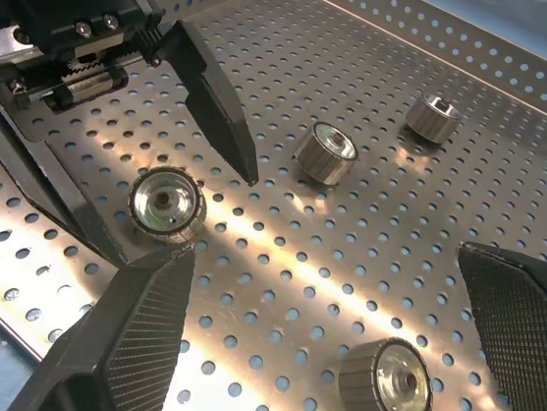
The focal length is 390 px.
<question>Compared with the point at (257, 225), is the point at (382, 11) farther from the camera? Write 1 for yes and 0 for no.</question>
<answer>1</answer>
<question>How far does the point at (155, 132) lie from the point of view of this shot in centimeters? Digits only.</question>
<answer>27.6</answer>
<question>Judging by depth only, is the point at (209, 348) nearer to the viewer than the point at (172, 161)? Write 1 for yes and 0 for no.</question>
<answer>1</answer>
